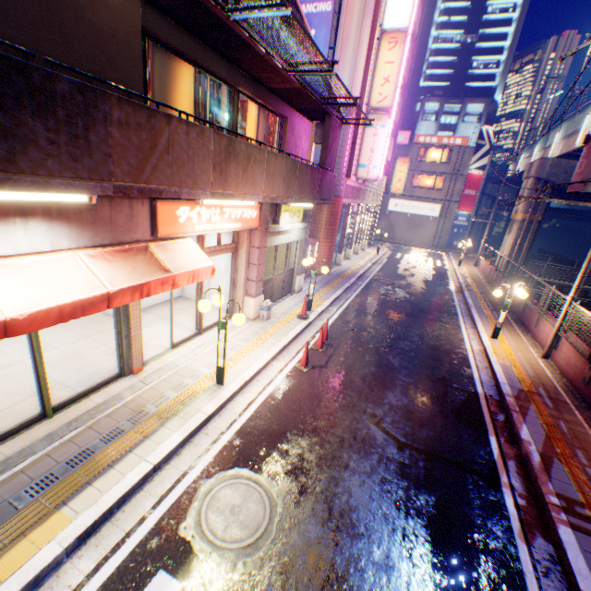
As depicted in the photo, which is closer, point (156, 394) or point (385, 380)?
point (156, 394)

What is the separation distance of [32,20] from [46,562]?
22.3ft

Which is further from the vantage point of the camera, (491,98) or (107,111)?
(491,98)

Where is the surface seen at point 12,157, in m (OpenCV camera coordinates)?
(-2.84, -1.39, 2.97)

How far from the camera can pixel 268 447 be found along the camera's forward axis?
5793 millimetres

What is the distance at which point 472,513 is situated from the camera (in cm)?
503

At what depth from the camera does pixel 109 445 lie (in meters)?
5.15

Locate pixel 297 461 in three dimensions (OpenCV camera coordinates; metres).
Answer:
(0.04, 3.13, 5.58)

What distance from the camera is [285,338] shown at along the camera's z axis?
9.69 meters

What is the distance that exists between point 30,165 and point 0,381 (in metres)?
5.66

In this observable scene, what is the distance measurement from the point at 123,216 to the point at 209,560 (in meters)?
5.53

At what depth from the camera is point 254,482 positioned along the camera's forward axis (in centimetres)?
507

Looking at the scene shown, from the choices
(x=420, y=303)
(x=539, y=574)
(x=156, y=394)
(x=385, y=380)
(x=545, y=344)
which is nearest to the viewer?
(x=539, y=574)

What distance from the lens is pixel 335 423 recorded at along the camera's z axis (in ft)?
21.8

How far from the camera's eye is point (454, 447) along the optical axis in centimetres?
641

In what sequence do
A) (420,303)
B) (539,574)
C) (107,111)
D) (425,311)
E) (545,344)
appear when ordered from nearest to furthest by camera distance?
1. (107,111)
2. (539,574)
3. (545,344)
4. (425,311)
5. (420,303)

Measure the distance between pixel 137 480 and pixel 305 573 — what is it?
2.82 metres

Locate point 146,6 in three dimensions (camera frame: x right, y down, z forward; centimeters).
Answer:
(-256, -496, 507)

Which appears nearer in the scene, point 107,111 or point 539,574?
point 107,111

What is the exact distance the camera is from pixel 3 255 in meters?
3.95

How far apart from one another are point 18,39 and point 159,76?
2.95 metres

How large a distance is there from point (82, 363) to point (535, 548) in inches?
376

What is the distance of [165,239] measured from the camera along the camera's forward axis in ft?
21.1
